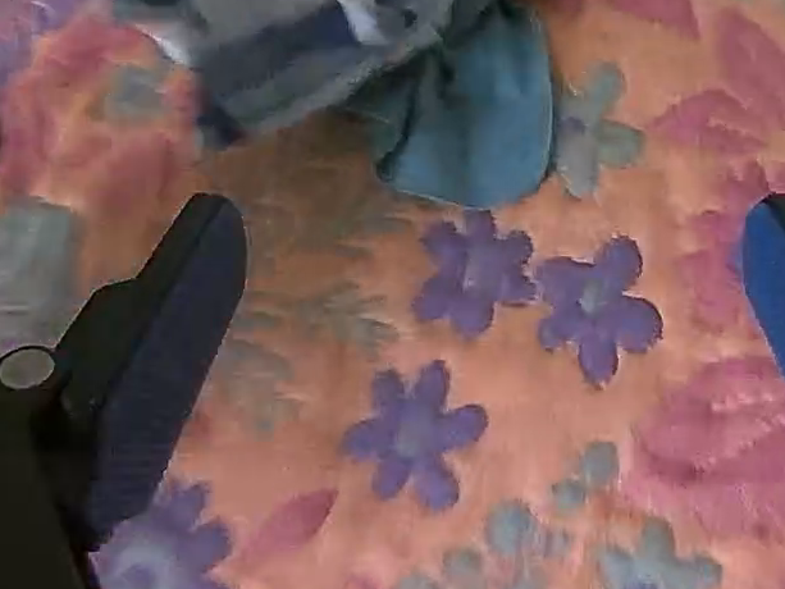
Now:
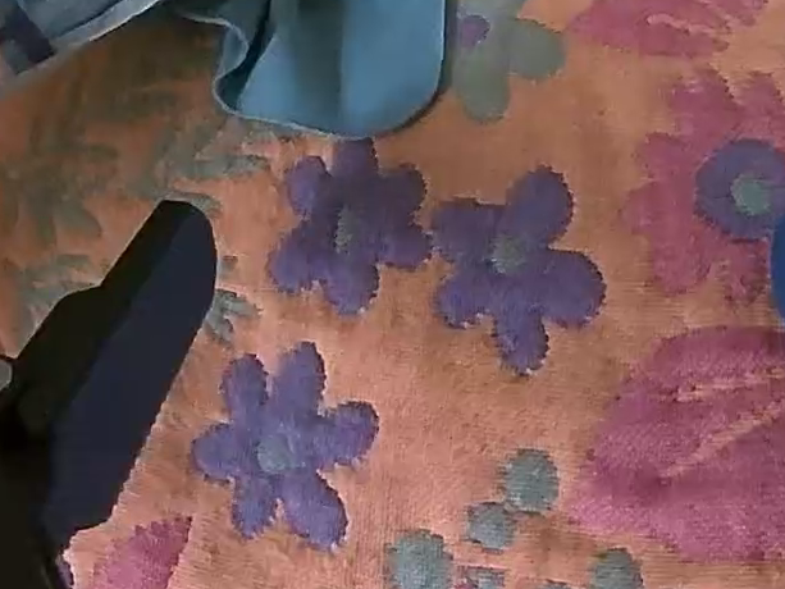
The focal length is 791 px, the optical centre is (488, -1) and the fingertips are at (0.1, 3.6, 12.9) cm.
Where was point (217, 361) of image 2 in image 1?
[365, 372]
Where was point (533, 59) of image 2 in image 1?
[617, 152]
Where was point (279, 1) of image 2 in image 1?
[423, 101]
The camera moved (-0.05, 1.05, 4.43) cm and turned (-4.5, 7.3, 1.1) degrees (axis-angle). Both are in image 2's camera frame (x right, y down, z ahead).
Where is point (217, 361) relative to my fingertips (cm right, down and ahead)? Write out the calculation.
Match in image 1: (365, 372)
Lens distortion: too large to triangulate
Depth ≈ 11.6 cm
Right of the camera ≈ -4.5 cm
Down from the camera ≈ 6.0 cm
Offset = (right, down, depth) - fingertips = (-4.5, 6.0, 11.6) - (0.1, 3.6, 12.9) = (-4.6, 2.4, -1.3) cm
Between the fingers? no
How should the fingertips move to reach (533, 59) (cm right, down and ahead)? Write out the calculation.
Match in image 1: (617, 152)
Lens distortion: too large to triangulate
Depth ≈ 14.4 cm
Right of the camera = (x - centre x) × depth / focal length = (533 - 488) × 14.4 / 791 = 0.8 cm
Down from the camera = (y - centre y) × depth / focal length = (59 - (-1)) × 14.4 / 791 = 1.1 cm
Offset = (right, down, depth) - fingertips = (0.8, 1.1, 14.4) - (0.1, 3.6, 12.9) = (0.7, -2.5, 1.5) cm
Between the fingers? no
